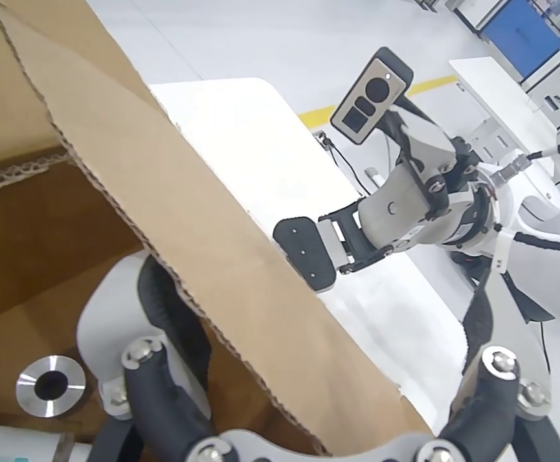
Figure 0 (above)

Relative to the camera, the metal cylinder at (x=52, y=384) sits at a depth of 0.237 meters.
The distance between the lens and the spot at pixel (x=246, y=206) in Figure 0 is 0.421 meters.
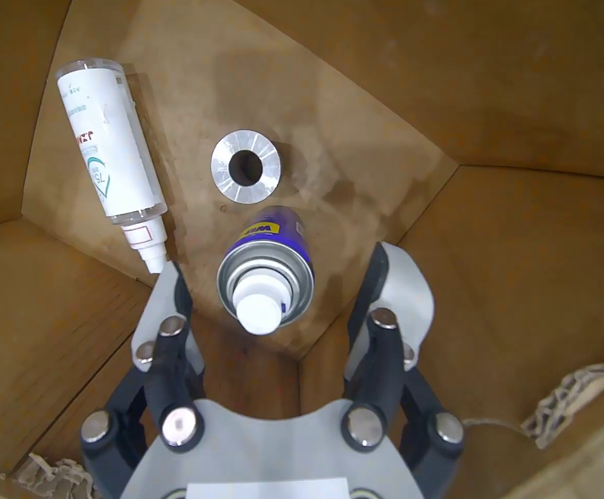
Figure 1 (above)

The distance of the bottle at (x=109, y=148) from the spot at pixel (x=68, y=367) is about 0.134 meters.
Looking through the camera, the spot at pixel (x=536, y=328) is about 0.096 meters away.
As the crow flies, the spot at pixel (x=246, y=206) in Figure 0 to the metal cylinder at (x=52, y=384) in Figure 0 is 0.268 meters.
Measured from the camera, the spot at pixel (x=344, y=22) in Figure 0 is 2.610 meters away.
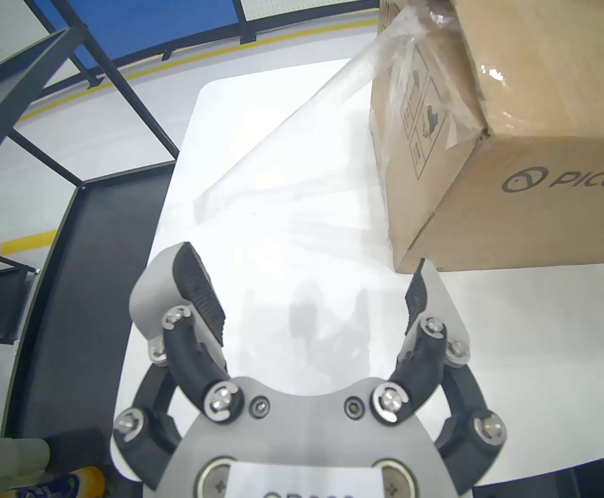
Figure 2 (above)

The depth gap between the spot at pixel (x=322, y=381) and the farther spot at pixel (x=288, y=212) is 0.079 meters.
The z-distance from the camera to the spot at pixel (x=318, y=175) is 0.295 meters.
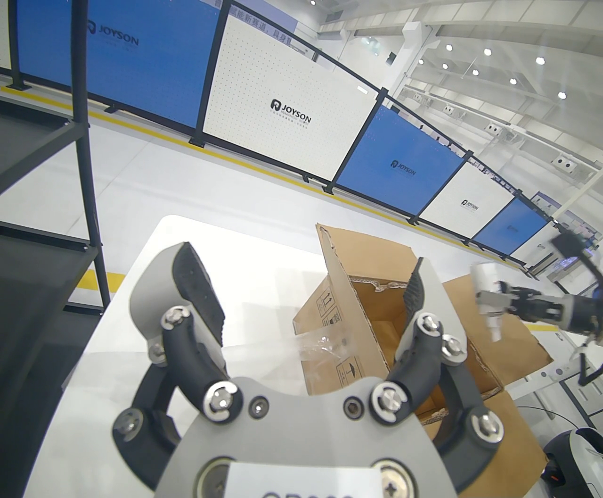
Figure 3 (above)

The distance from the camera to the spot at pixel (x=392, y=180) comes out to 2.677 meters.
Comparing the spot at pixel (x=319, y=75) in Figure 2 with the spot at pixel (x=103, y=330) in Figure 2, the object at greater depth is the spot at pixel (x=103, y=330) in Figure 2.
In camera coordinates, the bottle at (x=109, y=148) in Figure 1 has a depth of 0.141 meters.
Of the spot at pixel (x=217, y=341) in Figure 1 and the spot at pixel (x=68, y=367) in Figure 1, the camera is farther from the spot at pixel (x=217, y=341) in Figure 1.
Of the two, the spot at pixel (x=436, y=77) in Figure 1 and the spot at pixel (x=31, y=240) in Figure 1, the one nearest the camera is the spot at pixel (x=436, y=77) in Figure 1.
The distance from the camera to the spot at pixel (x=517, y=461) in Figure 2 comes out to 0.152 meters.
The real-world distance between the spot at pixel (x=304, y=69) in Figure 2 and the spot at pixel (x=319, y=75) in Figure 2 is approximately 0.041 meters.
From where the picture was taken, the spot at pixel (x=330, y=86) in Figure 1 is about 0.164 meters away.
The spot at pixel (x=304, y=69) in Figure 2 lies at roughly 0.402 meters from the camera.
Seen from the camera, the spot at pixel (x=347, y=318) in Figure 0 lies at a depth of 0.399 meters.
